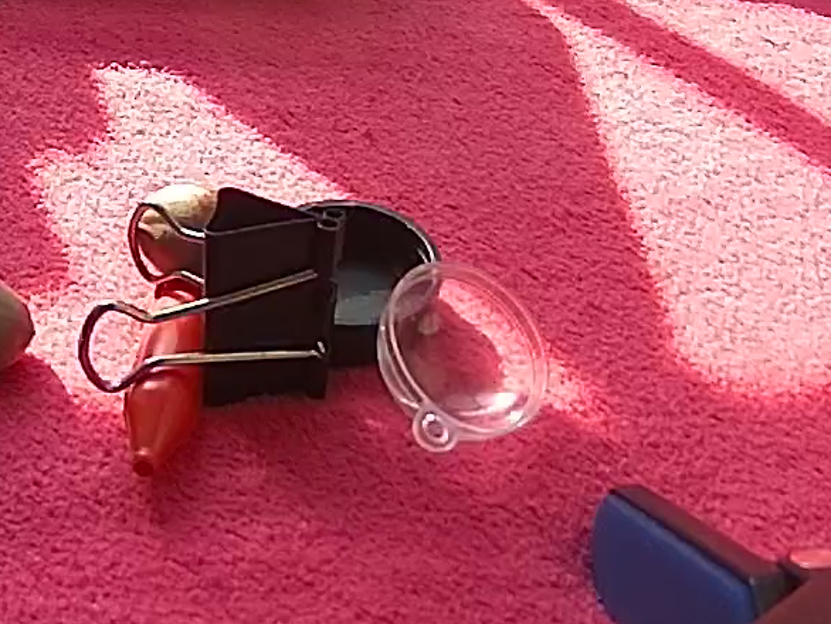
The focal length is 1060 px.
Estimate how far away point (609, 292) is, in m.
0.192
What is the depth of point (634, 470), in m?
0.157
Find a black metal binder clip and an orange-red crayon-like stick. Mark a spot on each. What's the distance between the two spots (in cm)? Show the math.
Black metal binder clip: pixel (265, 275), depth ≈ 15.8 cm
Orange-red crayon-like stick: pixel (163, 403), depth ≈ 15.6 cm
Offset across the image ≈ 2.4 cm
Depth offset = 15.8 − 15.6 = 0.2 cm
Straight-line distance = √(offset across the image² + depth offset²) = √(2.4² + 0.2²) = 2.4 cm
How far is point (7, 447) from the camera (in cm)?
15.6
